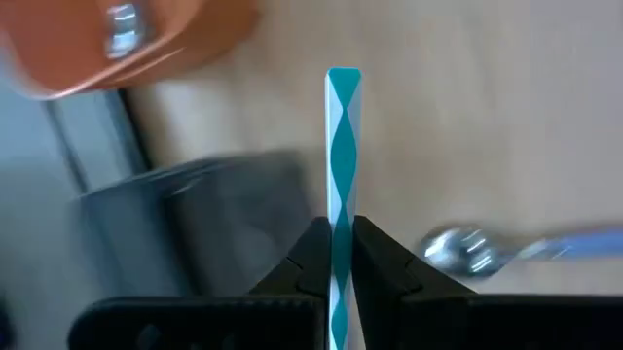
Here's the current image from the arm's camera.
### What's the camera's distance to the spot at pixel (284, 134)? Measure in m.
0.226

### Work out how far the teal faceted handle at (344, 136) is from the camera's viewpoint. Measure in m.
0.078

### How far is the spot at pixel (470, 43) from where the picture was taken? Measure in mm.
179

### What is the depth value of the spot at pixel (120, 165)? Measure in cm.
27.9

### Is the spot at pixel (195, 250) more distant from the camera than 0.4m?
no

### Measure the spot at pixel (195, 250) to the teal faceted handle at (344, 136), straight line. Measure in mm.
222

